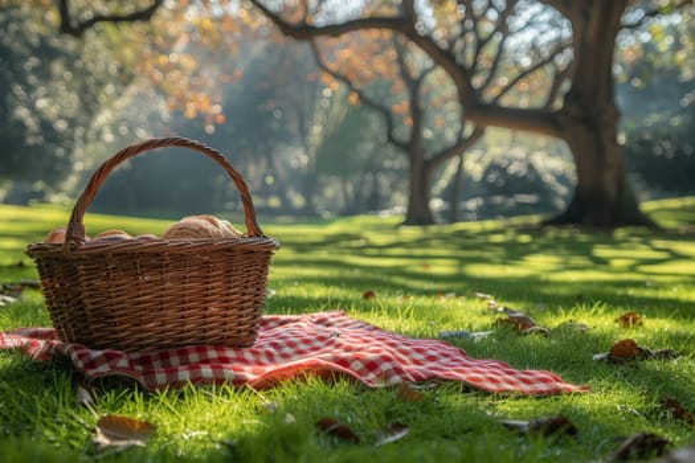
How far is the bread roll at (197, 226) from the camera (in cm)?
303.7
